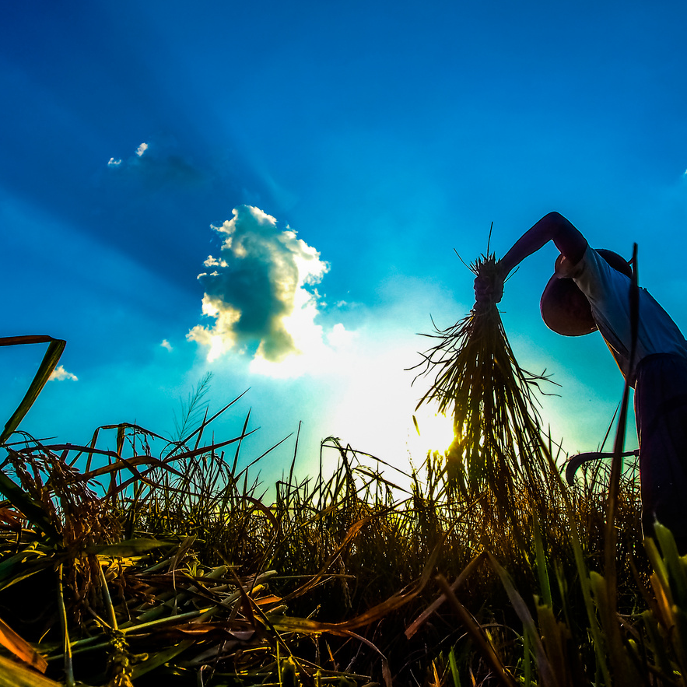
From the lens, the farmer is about 2.38 m away.
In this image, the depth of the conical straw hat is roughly 2.87 m.
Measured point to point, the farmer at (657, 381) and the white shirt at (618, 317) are 0.30 m apart.
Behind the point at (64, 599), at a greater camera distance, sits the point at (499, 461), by 1.30 m.
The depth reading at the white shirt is 2.56 m.
